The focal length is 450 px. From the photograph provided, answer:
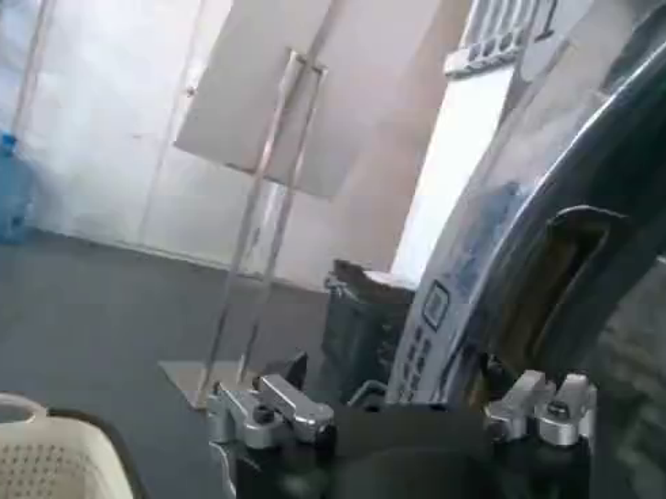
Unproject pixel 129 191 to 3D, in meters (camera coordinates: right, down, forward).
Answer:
(-1.301, -0.369, 3.031)

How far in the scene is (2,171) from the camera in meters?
2.348

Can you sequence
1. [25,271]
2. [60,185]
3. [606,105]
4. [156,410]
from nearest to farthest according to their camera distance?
1. [606,105]
2. [156,410]
3. [25,271]
4. [60,185]

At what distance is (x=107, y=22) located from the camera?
2.804 m

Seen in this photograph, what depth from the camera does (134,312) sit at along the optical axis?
187.0 cm

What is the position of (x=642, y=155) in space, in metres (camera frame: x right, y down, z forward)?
(0.115, -0.035, 0.156)

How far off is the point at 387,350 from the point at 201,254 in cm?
214.3

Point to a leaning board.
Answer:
(239, 92)

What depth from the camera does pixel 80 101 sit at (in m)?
2.835

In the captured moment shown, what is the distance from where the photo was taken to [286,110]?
138.5 centimetres

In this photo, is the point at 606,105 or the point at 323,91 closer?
the point at 606,105

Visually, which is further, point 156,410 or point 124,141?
point 124,141

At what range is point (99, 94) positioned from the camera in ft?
9.410

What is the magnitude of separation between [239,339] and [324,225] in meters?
1.651

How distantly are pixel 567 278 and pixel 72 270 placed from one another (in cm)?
243.7

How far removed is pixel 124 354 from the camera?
4.744 ft

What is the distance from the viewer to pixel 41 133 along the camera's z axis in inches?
109.70

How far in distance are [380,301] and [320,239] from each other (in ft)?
6.550
